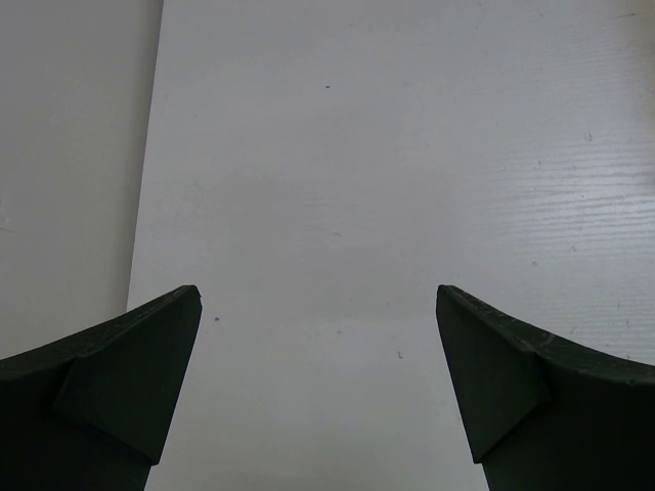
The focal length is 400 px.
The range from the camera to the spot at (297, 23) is 351 mm.
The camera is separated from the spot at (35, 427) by 70 mm.
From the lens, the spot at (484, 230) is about 269 mm away.
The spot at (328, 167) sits 315 mm from the camera.
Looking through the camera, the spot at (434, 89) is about 299 mm away.
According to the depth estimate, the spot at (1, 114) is 275 mm from the camera.
